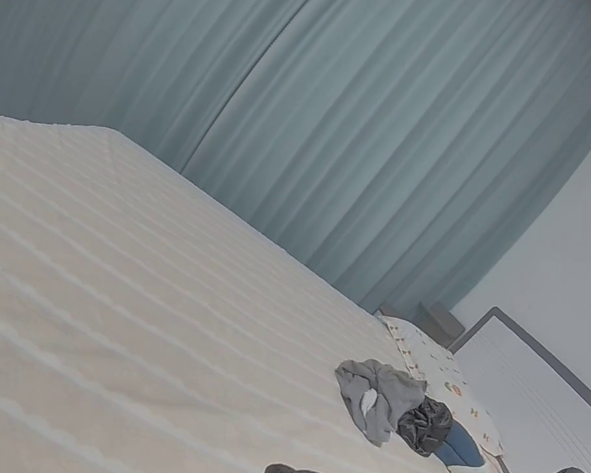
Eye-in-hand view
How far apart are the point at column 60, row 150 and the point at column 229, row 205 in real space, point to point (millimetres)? Looks like 977 mm.
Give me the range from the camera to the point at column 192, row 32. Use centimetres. Maybe 152.1 cm.
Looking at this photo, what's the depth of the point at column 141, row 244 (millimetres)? The depth is 644 mm.
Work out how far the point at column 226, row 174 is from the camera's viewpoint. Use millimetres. About 1682 mm from the camera.
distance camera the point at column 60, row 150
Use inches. 30.8 in.
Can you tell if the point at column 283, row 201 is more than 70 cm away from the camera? yep
